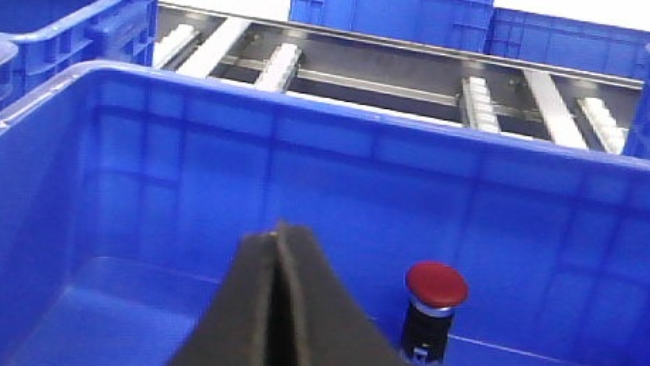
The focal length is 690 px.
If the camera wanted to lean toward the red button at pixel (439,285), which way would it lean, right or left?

right

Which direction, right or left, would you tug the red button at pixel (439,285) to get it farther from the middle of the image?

right

